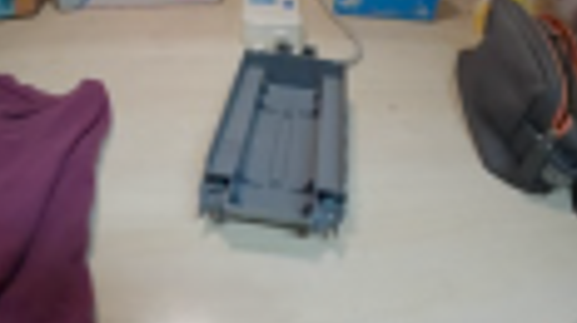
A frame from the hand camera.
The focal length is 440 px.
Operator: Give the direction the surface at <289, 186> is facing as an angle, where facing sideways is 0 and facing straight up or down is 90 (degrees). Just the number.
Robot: 88
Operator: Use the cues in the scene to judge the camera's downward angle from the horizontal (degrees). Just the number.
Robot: 45
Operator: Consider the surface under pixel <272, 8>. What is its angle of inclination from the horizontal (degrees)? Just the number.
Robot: 2
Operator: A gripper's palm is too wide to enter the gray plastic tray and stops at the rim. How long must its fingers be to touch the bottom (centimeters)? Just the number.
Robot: 2.7
